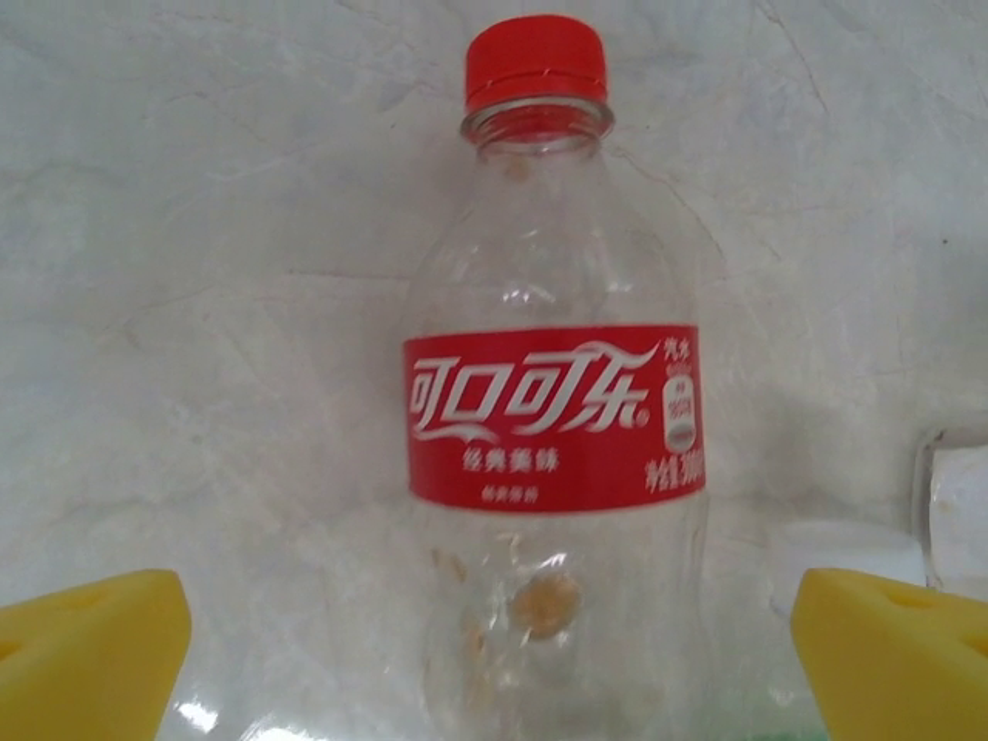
**In image coordinates, is the end effector's position right of the red-capped bottle @ (553,351)? True or false?**
false

**Within the camera frame, is the red-capped bottle @ (553,351) situated up or down from the red cap @ (530,54)?**
down

